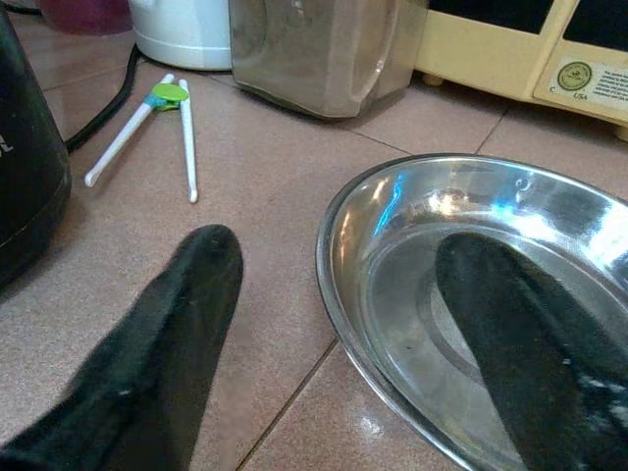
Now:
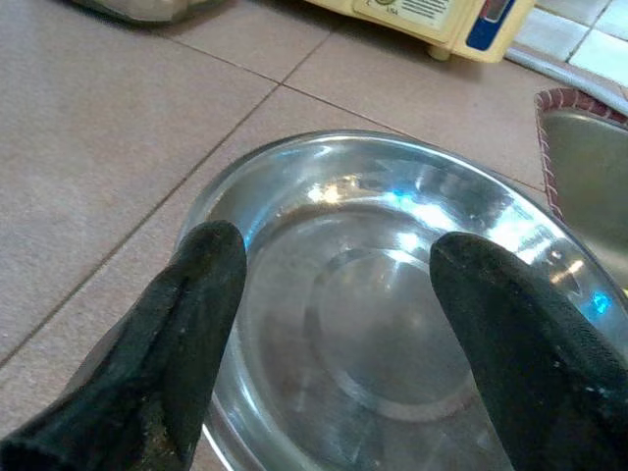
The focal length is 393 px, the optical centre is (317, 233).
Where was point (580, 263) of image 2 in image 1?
out of view
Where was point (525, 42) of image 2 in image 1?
out of view
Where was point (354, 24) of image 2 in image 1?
[526, 108]
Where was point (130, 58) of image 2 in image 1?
[319, 150]
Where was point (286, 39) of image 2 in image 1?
[458, 127]
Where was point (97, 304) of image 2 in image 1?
[304, 399]
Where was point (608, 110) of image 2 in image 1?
out of view
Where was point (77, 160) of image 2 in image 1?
[280, 247]
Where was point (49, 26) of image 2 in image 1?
[256, 125]
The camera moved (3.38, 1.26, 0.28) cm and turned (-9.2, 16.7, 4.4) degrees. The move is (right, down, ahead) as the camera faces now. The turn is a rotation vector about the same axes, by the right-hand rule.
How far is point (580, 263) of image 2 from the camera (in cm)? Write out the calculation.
In image 1: out of view, so can't triangulate
Depth ≈ 16.8 cm
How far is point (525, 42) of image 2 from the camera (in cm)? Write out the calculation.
In image 1: out of view, so can't triangulate
Depth ≈ 41.0 cm
